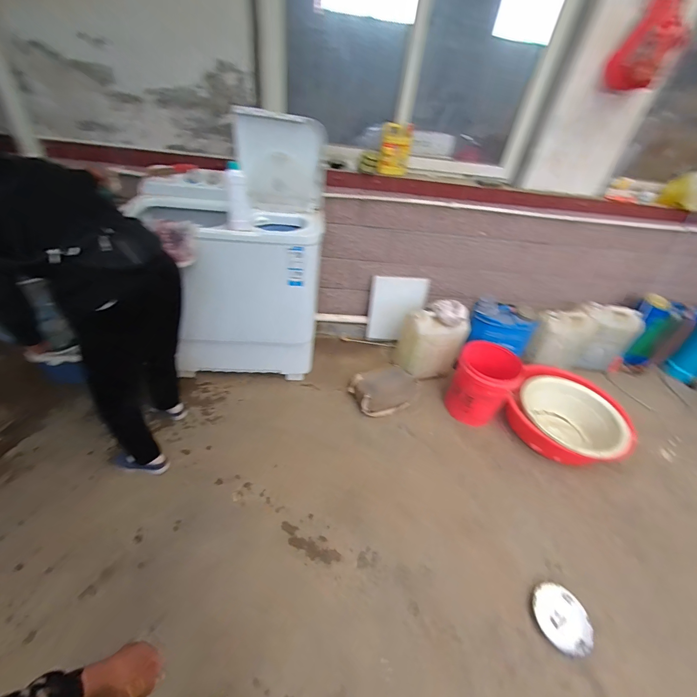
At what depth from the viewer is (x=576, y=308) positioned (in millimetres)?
2145

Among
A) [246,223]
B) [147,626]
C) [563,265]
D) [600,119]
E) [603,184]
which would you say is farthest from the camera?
[563,265]

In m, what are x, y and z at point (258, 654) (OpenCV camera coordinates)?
(-0.292, 0.992, 1.087)

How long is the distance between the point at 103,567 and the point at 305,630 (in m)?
0.74

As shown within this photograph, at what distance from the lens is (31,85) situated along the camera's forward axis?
1.45m

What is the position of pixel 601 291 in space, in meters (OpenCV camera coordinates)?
(1.627, -0.364, 2.158)

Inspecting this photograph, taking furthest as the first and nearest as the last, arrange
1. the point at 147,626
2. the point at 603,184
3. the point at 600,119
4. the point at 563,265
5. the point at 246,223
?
the point at 563,265 > the point at 603,184 > the point at 600,119 > the point at 246,223 > the point at 147,626

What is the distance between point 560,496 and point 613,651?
607 millimetres

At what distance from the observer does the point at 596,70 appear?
155.2 centimetres

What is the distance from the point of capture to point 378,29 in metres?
1.66

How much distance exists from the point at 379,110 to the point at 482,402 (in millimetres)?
1779

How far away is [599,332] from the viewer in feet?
7.33

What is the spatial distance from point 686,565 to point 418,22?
2671 millimetres

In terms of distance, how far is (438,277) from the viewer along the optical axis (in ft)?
7.18

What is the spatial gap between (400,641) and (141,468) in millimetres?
1234

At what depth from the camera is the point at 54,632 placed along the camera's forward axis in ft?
3.47

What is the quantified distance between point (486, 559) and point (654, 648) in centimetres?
57.2

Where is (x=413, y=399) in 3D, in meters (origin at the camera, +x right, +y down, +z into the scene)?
(0.371, 0.289, 1.902)

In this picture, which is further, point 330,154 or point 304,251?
point 330,154

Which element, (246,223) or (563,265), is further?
(563,265)

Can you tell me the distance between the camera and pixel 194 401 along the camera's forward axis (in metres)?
1.79

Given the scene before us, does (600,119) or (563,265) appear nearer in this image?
(600,119)

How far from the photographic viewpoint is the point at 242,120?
1406mm
